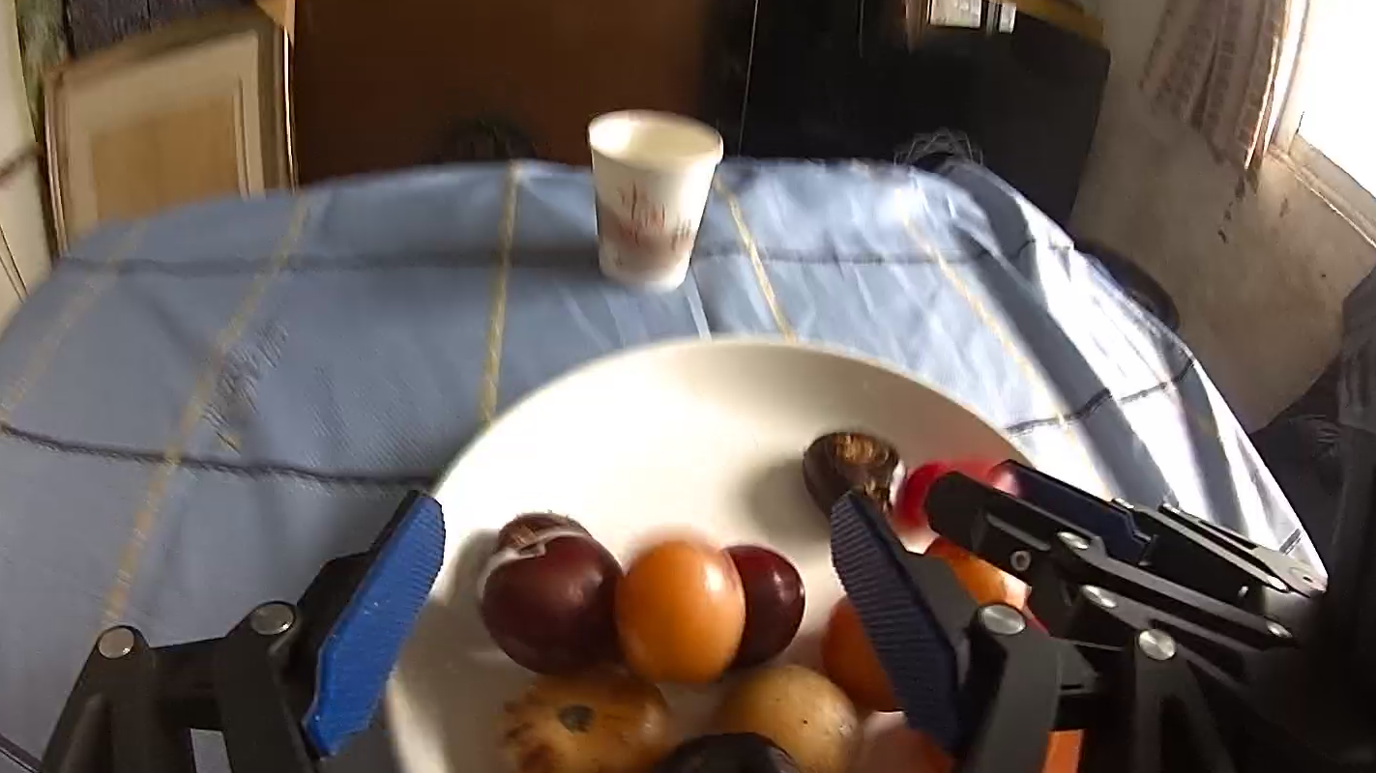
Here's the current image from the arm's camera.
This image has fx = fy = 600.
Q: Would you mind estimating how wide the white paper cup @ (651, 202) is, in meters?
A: 0.060 m
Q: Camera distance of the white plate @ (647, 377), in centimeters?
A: 24.2 cm
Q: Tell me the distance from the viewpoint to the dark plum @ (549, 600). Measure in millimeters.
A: 136 mm
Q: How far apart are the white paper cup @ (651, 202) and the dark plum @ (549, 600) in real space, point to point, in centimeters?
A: 21.7 cm
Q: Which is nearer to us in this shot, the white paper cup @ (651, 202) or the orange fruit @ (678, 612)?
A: the orange fruit
